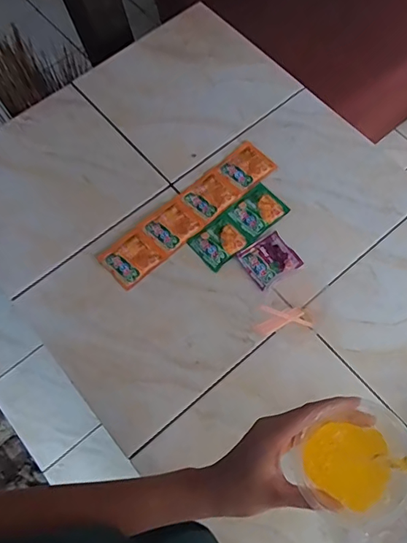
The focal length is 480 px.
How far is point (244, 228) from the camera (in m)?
0.733
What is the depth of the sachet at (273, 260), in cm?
71.7
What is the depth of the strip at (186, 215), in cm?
74.4
